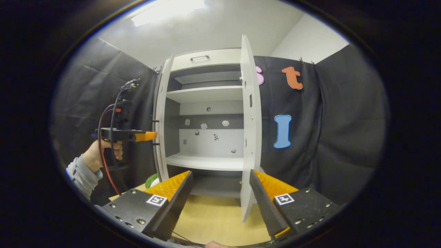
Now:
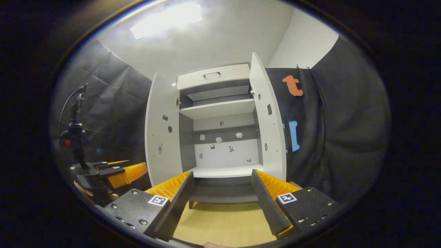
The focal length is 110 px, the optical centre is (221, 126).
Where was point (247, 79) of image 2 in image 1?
[237, 64]
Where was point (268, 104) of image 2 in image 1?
[250, 95]
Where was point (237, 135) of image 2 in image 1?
[223, 123]
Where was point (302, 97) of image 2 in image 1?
[301, 91]
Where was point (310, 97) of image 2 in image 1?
[310, 93]
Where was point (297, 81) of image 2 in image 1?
[298, 74]
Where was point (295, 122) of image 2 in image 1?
[289, 117]
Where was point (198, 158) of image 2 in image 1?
[181, 143]
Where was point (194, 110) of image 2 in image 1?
[180, 94]
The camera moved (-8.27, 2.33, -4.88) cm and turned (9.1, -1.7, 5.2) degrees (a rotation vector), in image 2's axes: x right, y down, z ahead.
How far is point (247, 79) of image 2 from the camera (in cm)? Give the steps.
Match in image 1: (237, 64)
Lens distortion: too large to triangulate
Depth ≈ 62.5 cm
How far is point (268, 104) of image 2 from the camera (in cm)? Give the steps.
Match in image 1: (250, 95)
Lens distortion: too large to triangulate
Depth ≈ 36.1 cm
